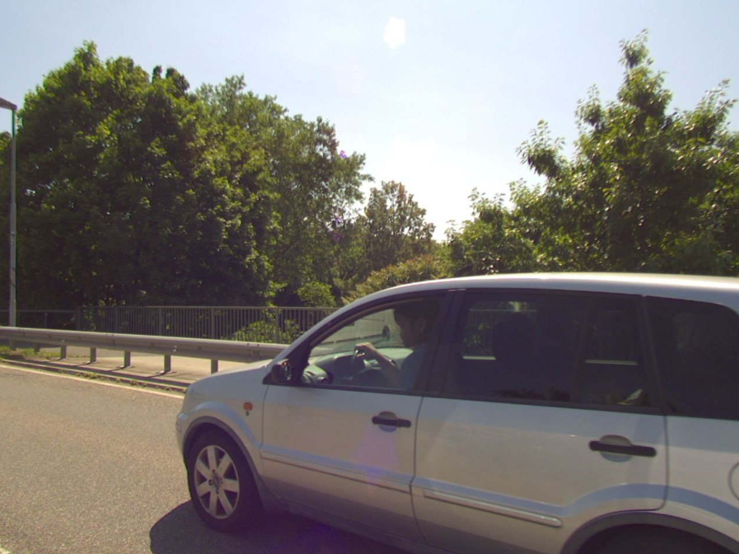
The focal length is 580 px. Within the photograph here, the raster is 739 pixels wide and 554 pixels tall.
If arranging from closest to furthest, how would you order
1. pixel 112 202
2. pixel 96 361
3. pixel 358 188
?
pixel 96 361 < pixel 112 202 < pixel 358 188

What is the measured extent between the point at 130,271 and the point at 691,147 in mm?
16685

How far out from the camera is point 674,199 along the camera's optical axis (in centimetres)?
1087

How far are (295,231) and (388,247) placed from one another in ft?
40.2

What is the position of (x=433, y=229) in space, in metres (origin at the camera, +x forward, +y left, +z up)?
(50.60, -5.39, 4.00)

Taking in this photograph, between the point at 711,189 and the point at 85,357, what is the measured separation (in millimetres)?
12969

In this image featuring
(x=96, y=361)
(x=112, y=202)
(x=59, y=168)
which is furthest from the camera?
(x=59, y=168)

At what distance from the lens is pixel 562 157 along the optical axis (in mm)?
12583

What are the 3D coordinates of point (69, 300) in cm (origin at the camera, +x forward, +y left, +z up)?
(2273, 1212, -95)

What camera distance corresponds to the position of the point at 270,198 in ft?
85.8

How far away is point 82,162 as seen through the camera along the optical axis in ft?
69.2

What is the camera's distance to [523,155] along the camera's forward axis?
1232 centimetres

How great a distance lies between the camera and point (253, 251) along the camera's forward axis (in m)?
23.7

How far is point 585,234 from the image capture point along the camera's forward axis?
1259 centimetres

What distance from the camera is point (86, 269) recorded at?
2082cm

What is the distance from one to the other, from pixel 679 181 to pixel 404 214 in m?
41.6

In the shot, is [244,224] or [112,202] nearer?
[112,202]

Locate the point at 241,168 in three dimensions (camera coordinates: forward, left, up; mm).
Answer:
(26308, 5856, 4814)

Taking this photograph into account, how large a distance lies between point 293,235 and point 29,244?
20.5 metres

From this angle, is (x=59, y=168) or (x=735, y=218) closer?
(x=735, y=218)

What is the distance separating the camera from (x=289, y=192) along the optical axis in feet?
126

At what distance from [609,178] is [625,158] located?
1.76 feet
